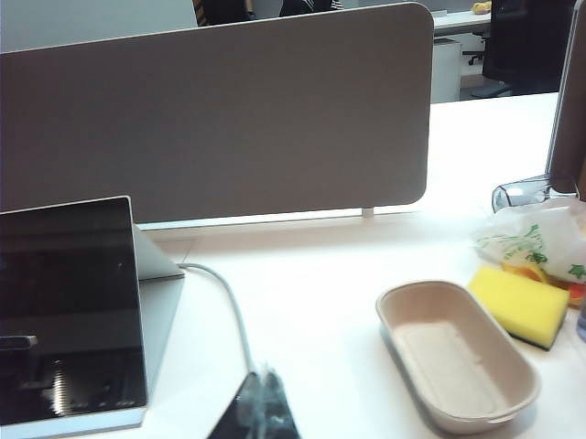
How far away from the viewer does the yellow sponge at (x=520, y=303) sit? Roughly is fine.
Depth: 48 cm.
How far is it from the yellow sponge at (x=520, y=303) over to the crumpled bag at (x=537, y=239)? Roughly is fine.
They're about 10 cm apart.
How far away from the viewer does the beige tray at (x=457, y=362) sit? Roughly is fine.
45 cm.
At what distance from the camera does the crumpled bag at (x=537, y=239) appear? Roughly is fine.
About 52 cm.
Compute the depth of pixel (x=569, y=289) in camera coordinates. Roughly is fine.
The camera is 51 cm from pixel (x=569, y=289).
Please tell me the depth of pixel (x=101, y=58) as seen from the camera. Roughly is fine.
63 cm, roughly.
